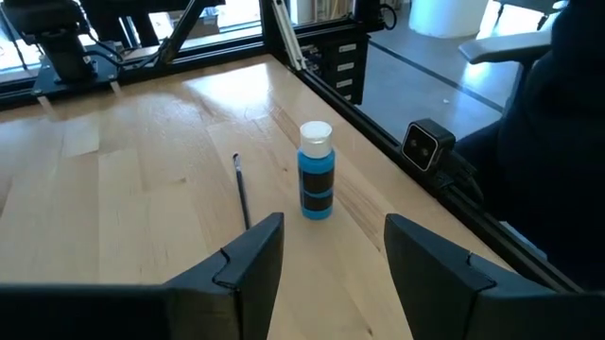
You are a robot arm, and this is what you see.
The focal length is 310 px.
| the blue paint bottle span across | 31 millimeters. |
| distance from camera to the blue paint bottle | 257 millimeters. |
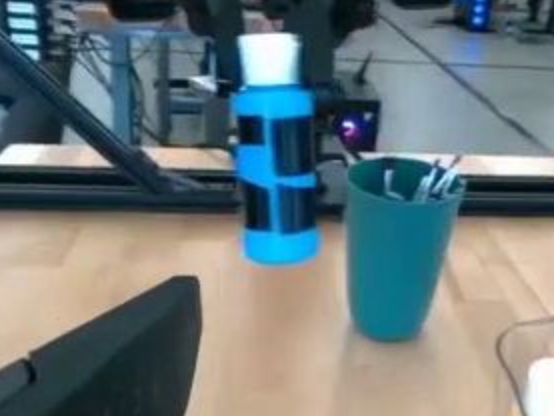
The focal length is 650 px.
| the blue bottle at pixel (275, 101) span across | 33 millimeters. |
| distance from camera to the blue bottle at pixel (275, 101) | 270 millimeters. |
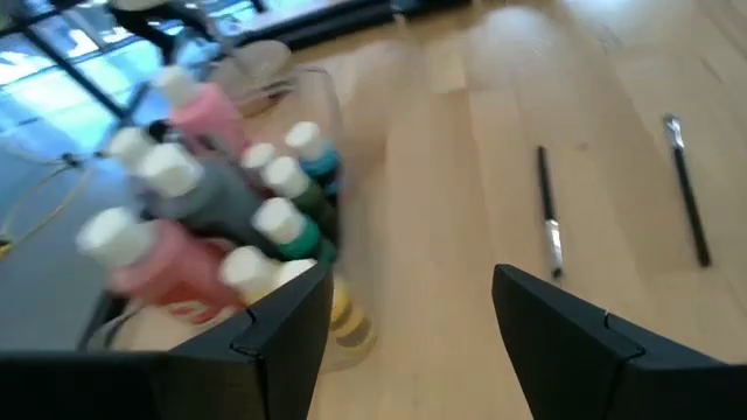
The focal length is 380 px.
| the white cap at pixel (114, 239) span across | 36 millimeters. |
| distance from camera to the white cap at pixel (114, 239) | 202 millimeters. |
